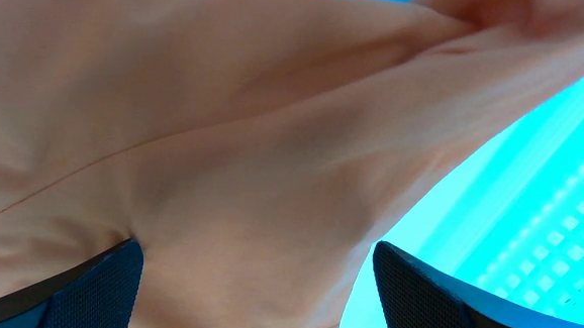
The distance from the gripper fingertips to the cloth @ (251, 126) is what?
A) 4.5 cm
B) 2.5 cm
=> A)
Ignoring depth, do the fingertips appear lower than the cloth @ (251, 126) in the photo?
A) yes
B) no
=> A)
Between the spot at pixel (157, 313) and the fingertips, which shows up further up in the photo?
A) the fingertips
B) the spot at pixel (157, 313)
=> A)
